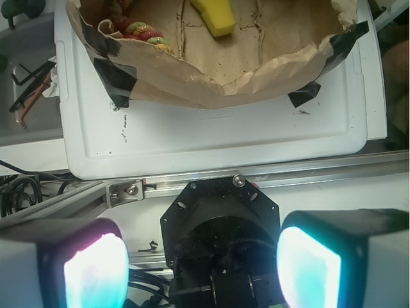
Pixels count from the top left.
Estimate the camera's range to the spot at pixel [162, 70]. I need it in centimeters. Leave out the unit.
16
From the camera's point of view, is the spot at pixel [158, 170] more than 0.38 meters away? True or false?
false
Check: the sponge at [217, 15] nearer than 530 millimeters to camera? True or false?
true
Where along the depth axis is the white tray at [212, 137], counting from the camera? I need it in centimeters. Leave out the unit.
29
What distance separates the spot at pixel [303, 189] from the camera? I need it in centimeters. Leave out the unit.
30
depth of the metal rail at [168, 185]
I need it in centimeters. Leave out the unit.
31
